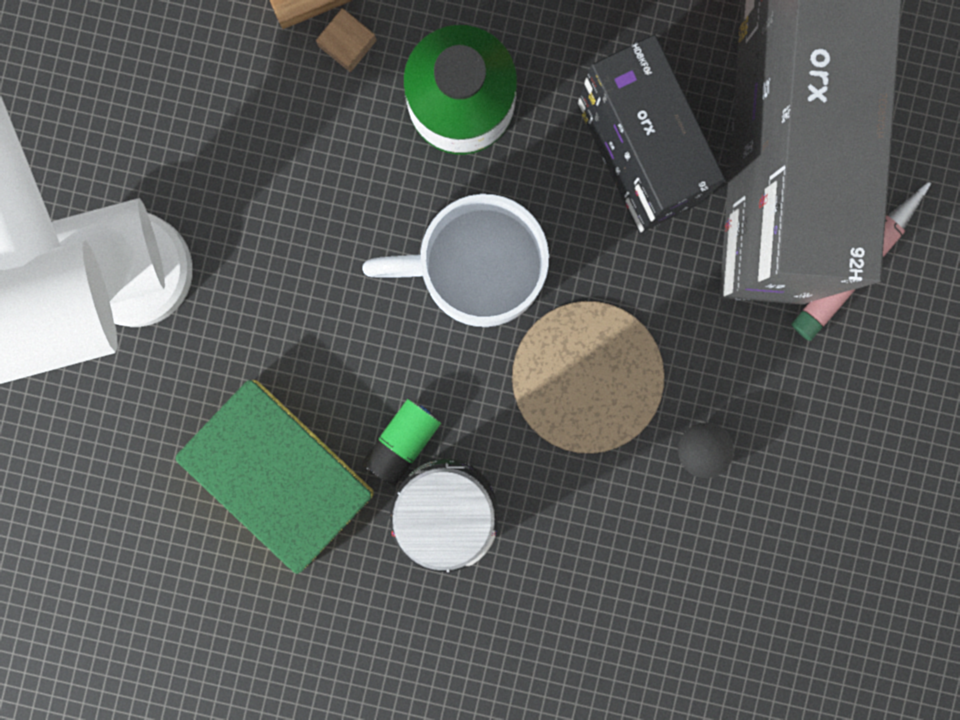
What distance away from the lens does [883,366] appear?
58.83 inches

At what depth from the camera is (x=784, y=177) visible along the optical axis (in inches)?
47.45

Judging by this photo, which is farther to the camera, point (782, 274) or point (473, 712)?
point (473, 712)

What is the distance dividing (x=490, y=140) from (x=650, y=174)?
0.180 metres

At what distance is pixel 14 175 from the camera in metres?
1.107

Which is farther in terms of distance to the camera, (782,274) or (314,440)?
(314,440)

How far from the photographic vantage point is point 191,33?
1498 millimetres

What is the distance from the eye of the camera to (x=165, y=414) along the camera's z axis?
4.900ft

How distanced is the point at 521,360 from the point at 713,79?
218 mm

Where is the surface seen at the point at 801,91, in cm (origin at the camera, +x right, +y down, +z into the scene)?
(16.5, -13.8, 120.4)

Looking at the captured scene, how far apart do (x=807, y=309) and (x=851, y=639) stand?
8.35 inches

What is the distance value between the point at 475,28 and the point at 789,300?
0.260 m

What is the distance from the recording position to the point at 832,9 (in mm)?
1205

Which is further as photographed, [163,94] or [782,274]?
[163,94]

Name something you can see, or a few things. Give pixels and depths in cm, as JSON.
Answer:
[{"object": "coaster", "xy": [588, 377], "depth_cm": 149.0}, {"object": "ball", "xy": [706, 450], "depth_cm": 145.8}]

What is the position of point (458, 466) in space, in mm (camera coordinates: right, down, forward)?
(-13, 63, 1378)

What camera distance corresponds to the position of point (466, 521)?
4.454 ft

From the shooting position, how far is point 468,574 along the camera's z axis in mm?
1492
